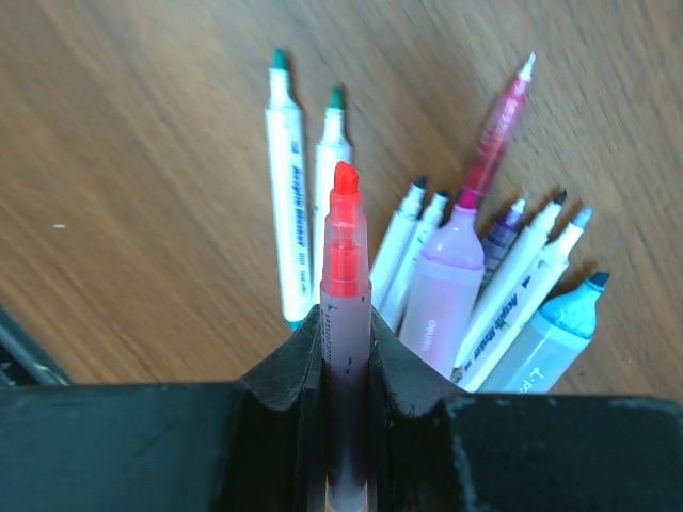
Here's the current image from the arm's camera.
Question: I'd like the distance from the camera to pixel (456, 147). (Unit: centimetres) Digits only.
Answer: 15.3

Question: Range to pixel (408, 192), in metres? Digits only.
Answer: 0.163

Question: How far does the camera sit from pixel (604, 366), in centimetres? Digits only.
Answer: 17.8

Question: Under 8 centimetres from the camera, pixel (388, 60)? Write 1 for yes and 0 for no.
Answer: 0

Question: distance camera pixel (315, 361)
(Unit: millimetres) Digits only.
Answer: 94

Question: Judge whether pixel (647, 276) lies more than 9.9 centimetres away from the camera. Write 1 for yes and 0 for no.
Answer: 1

